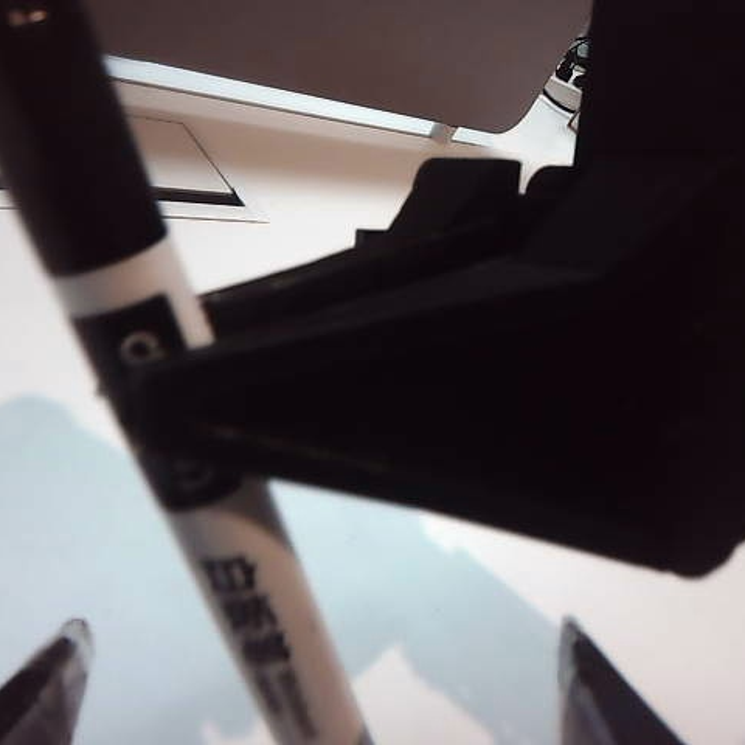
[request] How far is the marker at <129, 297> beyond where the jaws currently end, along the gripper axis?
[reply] about 0.8 centimeters
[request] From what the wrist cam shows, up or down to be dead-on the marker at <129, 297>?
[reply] up
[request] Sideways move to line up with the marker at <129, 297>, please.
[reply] left by 1.9 centimeters
